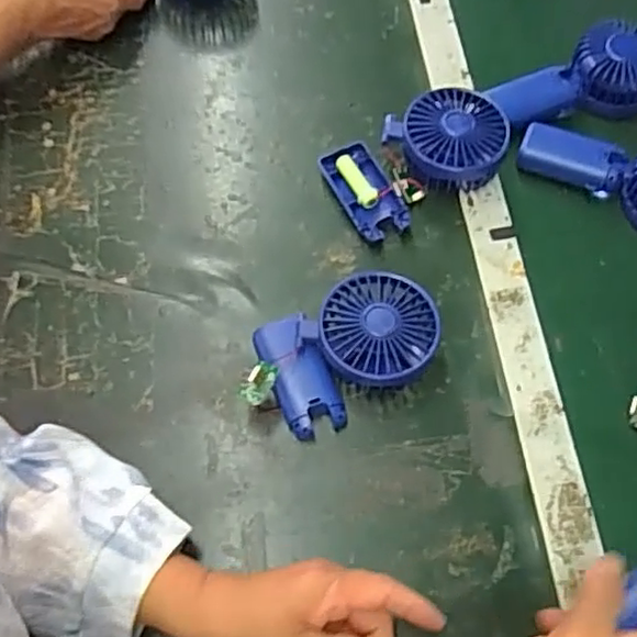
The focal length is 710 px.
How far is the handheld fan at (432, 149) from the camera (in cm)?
60.1
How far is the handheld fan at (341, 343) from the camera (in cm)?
53.1
